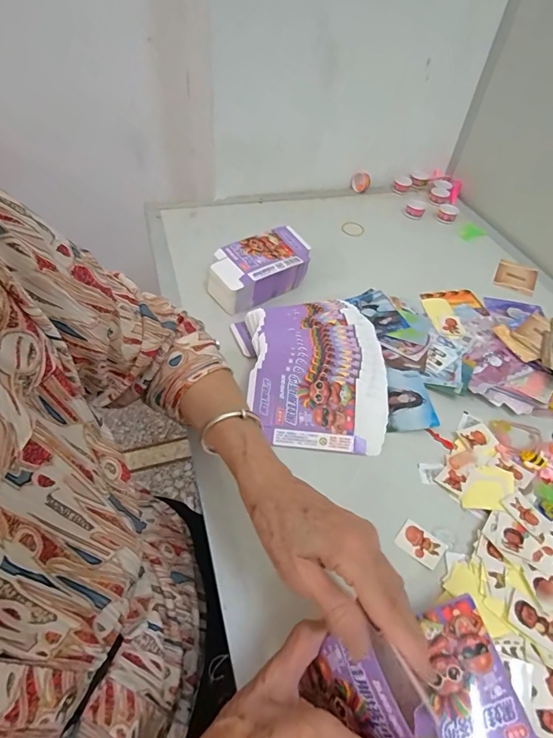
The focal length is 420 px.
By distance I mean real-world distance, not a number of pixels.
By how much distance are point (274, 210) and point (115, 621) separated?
27.65 inches

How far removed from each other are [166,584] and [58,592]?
0.153 meters

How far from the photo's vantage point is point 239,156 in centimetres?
85.5

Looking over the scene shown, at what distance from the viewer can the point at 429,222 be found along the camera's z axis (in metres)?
0.799

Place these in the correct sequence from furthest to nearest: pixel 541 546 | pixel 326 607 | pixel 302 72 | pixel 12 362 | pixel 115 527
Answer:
pixel 302 72 > pixel 541 546 > pixel 115 527 > pixel 326 607 > pixel 12 362

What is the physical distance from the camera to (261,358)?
1.579 feet

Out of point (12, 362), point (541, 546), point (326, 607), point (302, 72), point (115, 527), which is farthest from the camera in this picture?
point (302, 72)

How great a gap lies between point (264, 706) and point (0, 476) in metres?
0.206

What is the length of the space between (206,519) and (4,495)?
0.204m

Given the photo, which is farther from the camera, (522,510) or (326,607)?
(522,510)

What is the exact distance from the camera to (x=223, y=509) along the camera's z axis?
1.308 ft

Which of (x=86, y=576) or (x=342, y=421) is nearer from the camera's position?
(x=86, y=576)

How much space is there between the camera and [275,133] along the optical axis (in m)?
0.817

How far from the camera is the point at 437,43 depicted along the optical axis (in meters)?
0.687

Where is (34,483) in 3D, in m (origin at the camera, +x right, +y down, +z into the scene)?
(-0.136, 0.064, 0.233)

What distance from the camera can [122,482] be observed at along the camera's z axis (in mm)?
311

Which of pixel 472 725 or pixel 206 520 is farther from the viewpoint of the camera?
pixel 206 520

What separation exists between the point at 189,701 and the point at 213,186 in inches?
33.85

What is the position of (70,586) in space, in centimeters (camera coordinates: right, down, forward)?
(-12.1, 12.8, 24.5)

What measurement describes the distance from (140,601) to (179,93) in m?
0.860

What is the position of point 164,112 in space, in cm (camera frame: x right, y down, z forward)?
(-22.2, -50.8, 82.6)

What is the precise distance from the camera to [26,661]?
0.747 feet

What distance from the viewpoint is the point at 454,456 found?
0.448 meters
